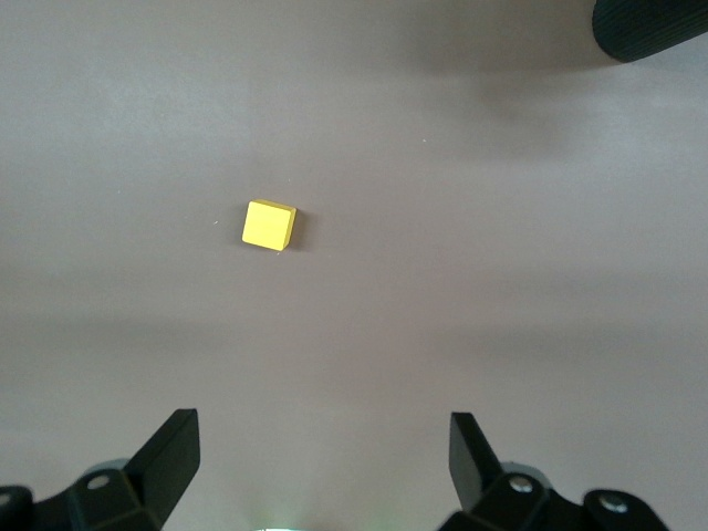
Compute the depth of the point at (264, 404) in camera coordinates. Answer in cm.
61.0 centimetres
Compute the depth of the block seen at (269, 225) in camera coordinates. Answer in cm.
50.3 centimetres
Compute the depth of the point at (419, 132) in camera coordinates. Answer in cm.
52.3 centimetres
Compute the depth of the point at (630, 437) in camera coordinates. Answer in cm.
60.1 centimetres
Compute the depth of the point at (122, 202) in camera coordinates. Answer in cm.
55.4 centimetres
